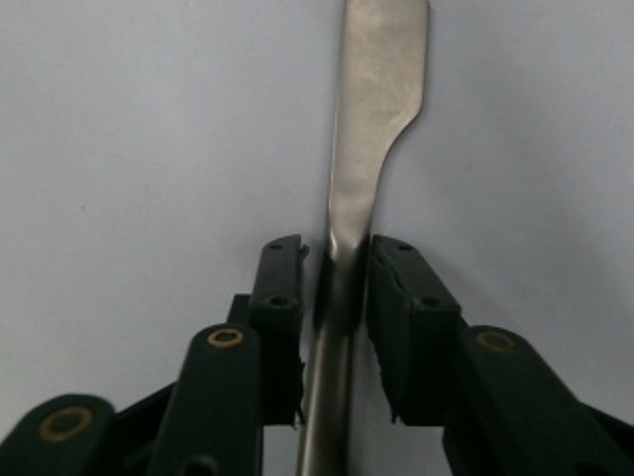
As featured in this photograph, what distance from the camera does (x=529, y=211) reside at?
111mm

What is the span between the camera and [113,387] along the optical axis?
113mm

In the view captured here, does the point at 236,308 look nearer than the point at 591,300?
Yes

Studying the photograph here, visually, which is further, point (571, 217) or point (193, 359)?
point (571, 217)

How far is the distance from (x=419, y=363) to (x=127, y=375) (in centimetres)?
8.1

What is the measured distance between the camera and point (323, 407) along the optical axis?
94 millimetres

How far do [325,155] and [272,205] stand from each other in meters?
0.018

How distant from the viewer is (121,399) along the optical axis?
4.47 inches

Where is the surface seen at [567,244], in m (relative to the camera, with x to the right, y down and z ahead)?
(0.063, 0.002, 0.111)

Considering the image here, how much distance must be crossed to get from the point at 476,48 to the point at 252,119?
0.058 meters

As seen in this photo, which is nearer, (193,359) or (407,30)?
(193,359)

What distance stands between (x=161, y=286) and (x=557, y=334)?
103mm

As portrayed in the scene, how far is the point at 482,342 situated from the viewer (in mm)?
68

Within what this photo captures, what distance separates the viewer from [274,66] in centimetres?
10.7

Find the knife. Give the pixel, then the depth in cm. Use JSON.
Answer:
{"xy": [379, 98], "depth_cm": 10.7}

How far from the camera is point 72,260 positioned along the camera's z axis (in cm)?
11.0

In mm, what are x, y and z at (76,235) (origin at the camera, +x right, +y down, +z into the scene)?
(-63, -1, 110)

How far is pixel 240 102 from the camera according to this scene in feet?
0.353
